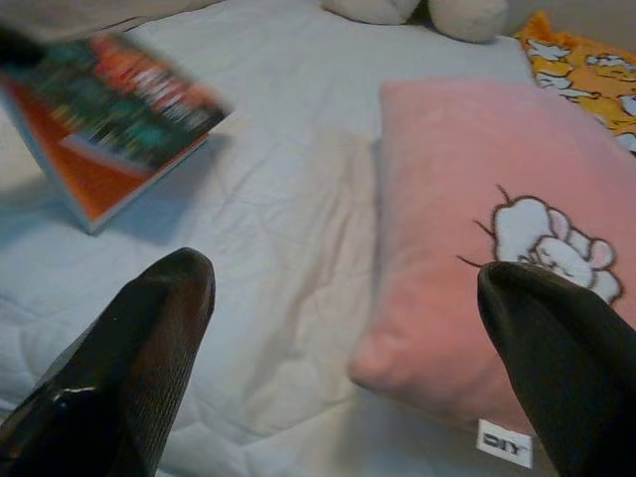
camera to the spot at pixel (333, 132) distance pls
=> 56.5 centimeters.
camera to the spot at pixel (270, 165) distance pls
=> 47.9 centimeters.
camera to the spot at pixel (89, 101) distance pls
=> 34.2 centimeters.
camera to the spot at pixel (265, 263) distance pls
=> 36.3 centimeters.
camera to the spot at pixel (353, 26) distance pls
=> 100.0 centimeters.
